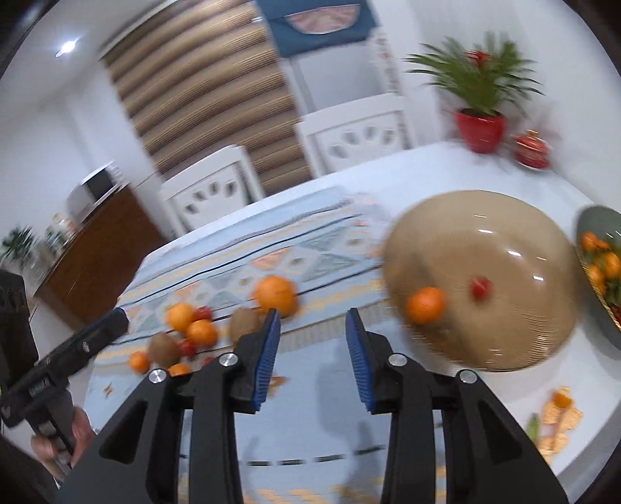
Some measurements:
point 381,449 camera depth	16 centimetres
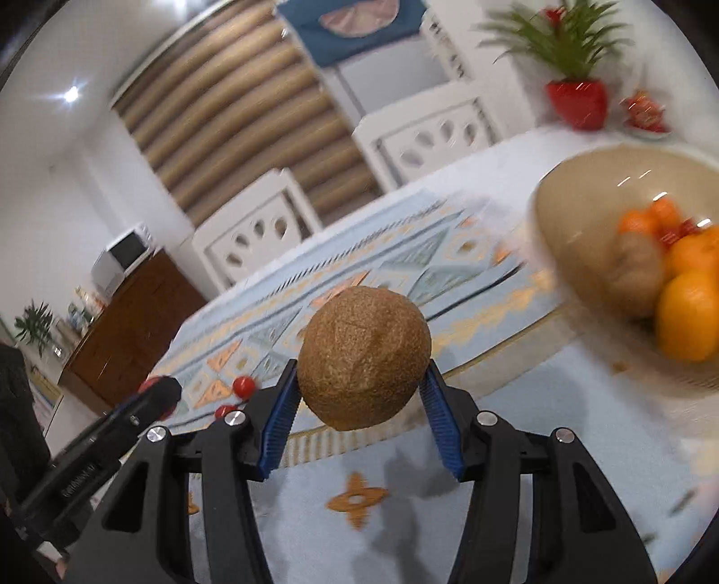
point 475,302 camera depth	21 centimetres
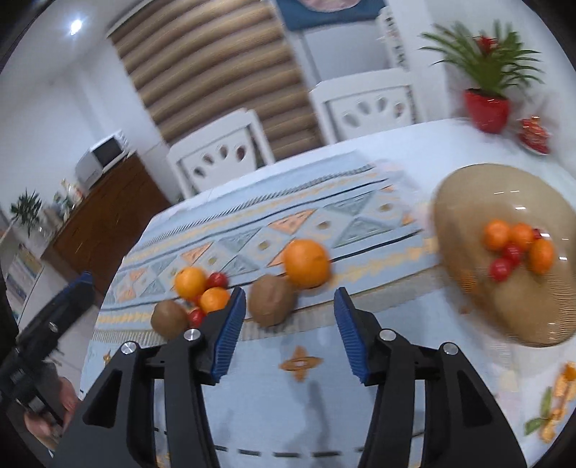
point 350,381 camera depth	18 centimetres
